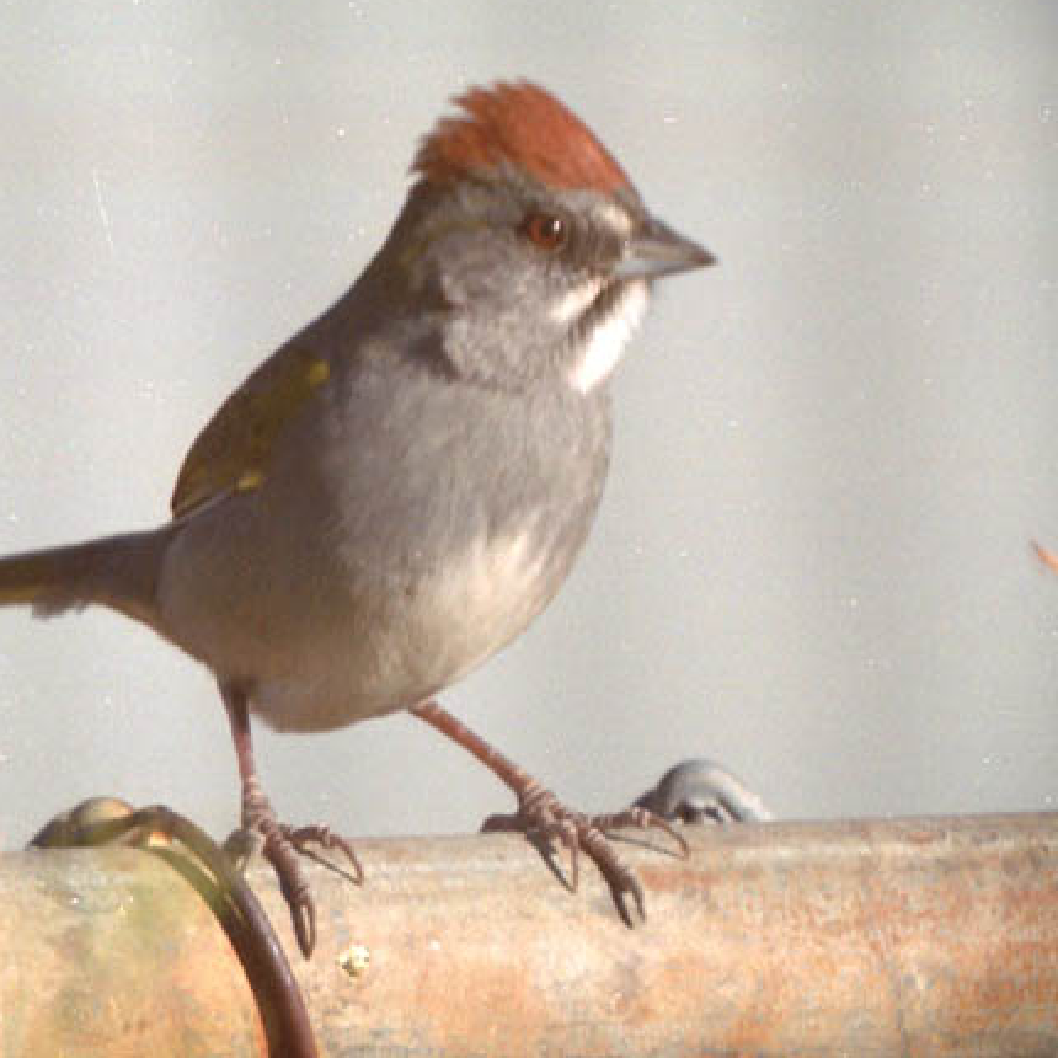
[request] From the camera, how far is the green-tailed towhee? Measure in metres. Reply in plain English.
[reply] Its depth is about 0.47m.
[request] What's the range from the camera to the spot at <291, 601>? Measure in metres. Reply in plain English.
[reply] The depth is 0.47m.
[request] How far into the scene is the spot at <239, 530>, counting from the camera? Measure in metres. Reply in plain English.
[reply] About 0.48m.
